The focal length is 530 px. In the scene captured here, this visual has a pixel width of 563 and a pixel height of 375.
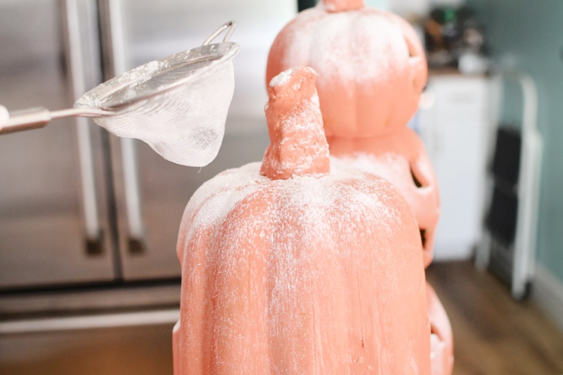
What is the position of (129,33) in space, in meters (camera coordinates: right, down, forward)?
(-0.45, -0.46, 1.56)

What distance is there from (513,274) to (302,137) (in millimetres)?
2364

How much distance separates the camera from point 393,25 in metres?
0.69

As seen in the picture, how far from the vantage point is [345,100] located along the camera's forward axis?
2.18 feet

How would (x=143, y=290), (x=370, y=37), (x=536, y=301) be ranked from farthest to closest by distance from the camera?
(x=536, y=301), (x=143, y=290), (x=370, y=37)

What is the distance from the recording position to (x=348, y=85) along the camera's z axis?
663 millimetres

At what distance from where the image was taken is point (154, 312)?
1.67 m

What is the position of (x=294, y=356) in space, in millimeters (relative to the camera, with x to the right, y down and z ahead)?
(12, 152, 472)

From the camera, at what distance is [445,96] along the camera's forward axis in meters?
2.75

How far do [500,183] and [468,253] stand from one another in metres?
0.51

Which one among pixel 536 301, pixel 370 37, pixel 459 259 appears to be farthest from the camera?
pixel 459 259

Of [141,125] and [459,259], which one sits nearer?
[141,125]

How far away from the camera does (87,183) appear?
1612 mm

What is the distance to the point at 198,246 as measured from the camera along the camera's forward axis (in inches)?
20.2

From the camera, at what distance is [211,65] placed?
0.45 metres

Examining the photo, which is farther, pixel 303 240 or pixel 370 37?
pixel 370 37

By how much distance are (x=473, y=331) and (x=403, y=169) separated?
1.75 metres

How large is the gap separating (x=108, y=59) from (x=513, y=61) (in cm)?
218

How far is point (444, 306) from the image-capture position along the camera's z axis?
2420 mm

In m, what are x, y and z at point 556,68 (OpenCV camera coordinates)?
(1.23, -0.53, 2.36)

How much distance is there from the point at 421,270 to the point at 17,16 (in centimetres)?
148

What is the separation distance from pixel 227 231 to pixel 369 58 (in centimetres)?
31

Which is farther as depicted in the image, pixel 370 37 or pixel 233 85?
pixel 370 37
